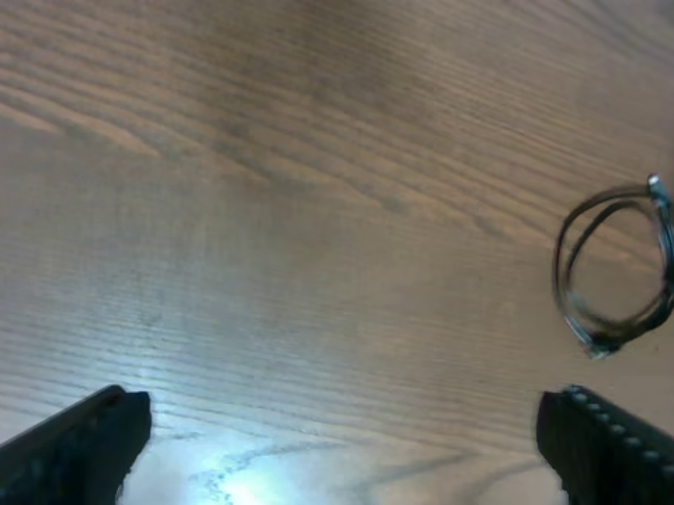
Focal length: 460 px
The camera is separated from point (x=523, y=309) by 38.3 centimetres.
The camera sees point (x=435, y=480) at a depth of 36.6 centimetres.
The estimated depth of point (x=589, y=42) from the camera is 39.7 centimetres.
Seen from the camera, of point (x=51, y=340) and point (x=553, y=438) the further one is point (x=51, y=340).
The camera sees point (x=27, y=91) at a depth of 29.1 centimetres.
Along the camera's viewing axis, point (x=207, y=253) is 31.9 centimetres out.
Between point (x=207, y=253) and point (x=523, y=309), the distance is 26.1 centimetres.
